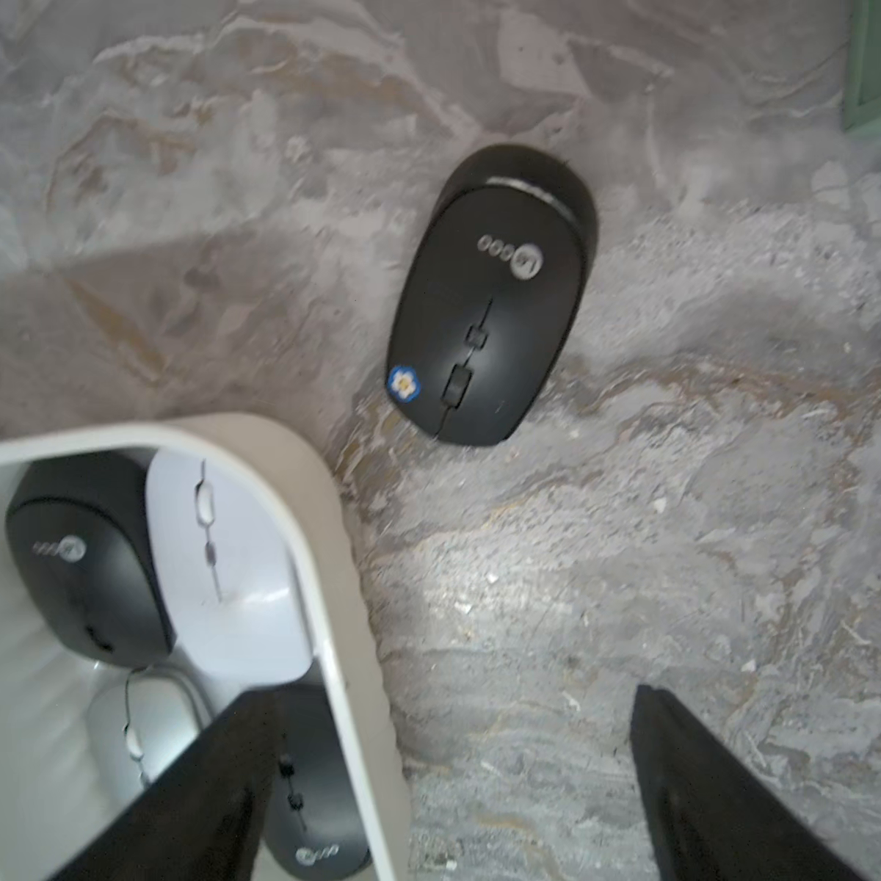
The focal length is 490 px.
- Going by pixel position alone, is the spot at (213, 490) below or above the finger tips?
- above
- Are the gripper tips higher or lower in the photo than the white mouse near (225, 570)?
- lower
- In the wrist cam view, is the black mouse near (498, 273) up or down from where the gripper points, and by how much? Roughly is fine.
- 0.06m up
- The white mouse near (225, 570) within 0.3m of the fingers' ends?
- yes
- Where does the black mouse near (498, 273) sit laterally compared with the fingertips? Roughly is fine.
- 0.01m right
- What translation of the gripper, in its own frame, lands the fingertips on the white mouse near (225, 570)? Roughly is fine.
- 0.09m left, 0.04m down and 0.09m forward
